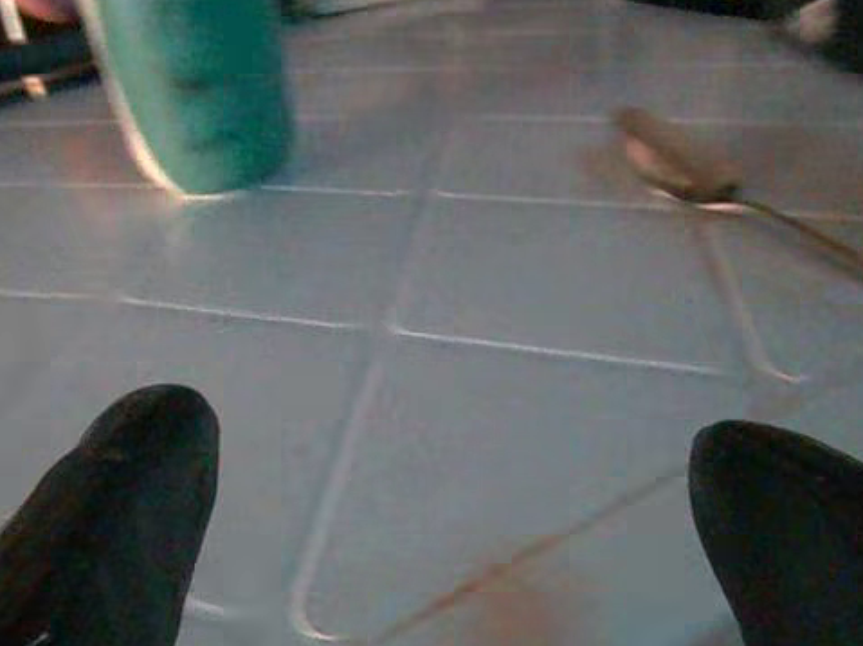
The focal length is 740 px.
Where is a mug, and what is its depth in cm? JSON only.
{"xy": [190, 67], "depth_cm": 29.5}
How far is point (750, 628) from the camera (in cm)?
8.7
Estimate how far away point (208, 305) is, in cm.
26.4
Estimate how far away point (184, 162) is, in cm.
32.1
